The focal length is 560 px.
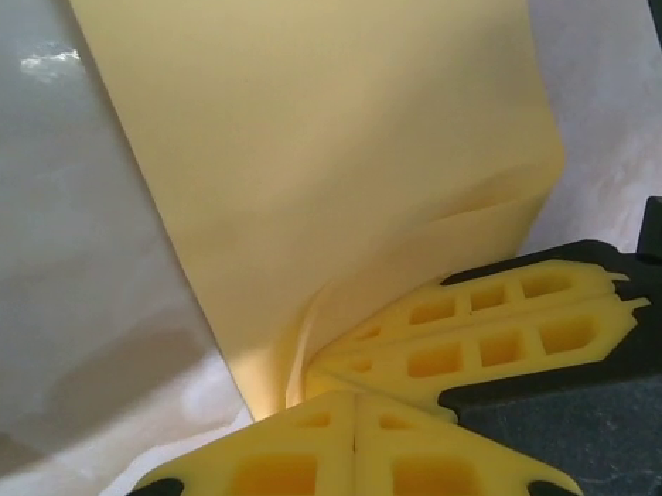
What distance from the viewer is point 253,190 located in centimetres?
9.8

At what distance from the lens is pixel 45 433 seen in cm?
9.0

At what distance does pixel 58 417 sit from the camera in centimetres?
9.1

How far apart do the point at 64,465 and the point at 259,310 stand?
4.1cm

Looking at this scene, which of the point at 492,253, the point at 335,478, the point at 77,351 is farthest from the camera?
the point at 492,253

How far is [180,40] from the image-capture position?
8.2 centimetres

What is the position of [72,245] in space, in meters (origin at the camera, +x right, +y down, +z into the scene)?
(-0.038, 0.000, 0.083)

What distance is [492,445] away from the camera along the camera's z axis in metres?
0.073

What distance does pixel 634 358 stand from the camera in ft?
0.262

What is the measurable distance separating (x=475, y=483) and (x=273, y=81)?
6.8cm

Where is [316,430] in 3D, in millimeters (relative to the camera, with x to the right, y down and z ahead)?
(-2, 25, 79)

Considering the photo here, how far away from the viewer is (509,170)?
0.137 m

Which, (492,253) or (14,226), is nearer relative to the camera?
(14,226)

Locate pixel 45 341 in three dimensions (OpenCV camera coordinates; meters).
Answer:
(-0.043, 0.014, 0.086)

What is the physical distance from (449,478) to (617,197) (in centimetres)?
13.9

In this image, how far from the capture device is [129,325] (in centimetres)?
9.3

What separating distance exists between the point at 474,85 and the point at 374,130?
1.19 inches

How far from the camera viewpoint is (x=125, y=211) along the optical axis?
8.6cm

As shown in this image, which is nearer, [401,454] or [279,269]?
[401,454]

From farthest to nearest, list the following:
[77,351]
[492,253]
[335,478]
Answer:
1. [492,253]
2. [77,351]
3. [335,478]

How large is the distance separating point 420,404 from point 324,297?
3.5cm

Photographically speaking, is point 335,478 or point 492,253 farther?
point 492,253

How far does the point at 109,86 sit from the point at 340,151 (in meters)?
0.043
